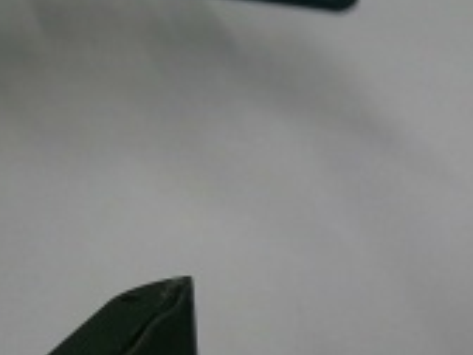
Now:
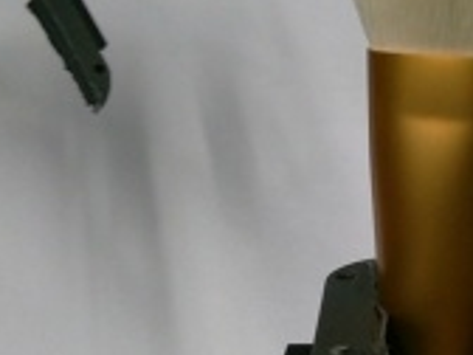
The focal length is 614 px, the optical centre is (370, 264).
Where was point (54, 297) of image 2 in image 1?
[5, 213]
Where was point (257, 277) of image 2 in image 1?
[221, 169]
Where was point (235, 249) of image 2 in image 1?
[191, 147]
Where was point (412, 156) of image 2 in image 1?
moved
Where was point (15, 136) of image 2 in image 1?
out of view
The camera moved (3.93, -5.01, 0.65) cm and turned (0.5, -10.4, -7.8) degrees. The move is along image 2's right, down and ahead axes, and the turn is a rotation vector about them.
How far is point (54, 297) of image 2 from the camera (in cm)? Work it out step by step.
Match in image 1: (5, 213)
Lens distortion: small
Corrected for the turn = (5, 213) rotated by (-0.5, 10.4, 7.8) degrees = (151, 185)
Disparity in y = 185 - 297 = -112 px
Pixels from centre = 185 - 264 = -79 px
Depth = (focal length * move down - pixels from centre * move ahead) / disparity = (614 * (-5.01) - (-79) * 0.65) / (-112) = (-3076.14 - (-51.35)) / (-112) = -3024.79 / (-112) = 27.0 cm
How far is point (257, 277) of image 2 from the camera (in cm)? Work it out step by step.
Match in image 1: (221, 169)
Lens distortion: small
Corrected for the turn = (221, 169) rotated by (-0.5, 10.4, 7.8) degrees = (348, 165)
Disparity in y = 165 - 277 = -112 px
Pixels from centre = 165 - 264 = -99 px
Depth = (focal length * move down - pixels from centre * move ahead) / disparity = (614 * (-5.01) - (-99) * 0.65) / (-112) = (-3076.14 - (-64.35)) / (-112) = -3011.79 / (-112) = 26.9 cm
